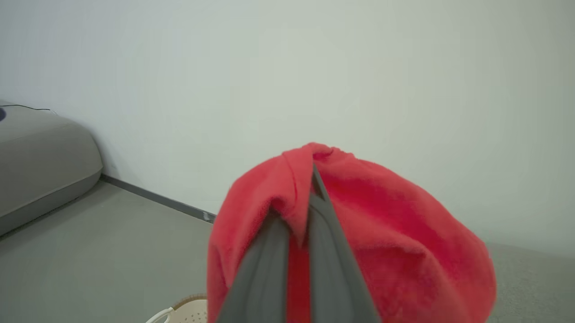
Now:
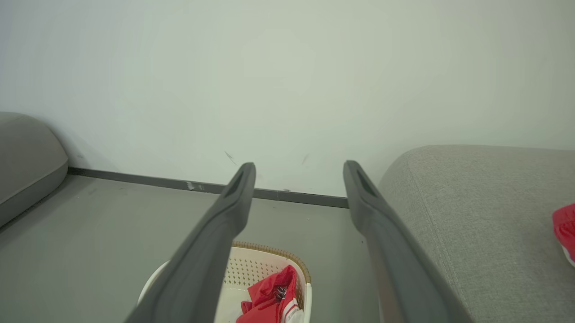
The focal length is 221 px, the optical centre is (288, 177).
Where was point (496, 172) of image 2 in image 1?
out of view
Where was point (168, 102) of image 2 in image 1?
[203, 136]
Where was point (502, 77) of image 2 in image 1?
out of view
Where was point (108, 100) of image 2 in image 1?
[150, 124]
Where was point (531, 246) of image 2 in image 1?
out of view
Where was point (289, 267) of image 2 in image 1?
out of view
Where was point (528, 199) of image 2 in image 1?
out of view
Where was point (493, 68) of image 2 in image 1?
out of view
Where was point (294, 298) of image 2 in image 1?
out of view
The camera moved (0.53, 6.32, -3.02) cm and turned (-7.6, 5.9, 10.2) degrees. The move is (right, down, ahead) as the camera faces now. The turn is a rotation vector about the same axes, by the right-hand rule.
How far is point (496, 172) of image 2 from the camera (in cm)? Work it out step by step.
Same point in image 1: out of view, so can't triangulate
Depth: about 30.3 cm
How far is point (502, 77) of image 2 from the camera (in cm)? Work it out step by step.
Same point in image 1: out of view, so can't triangulate
Depth: about 41.8 cm
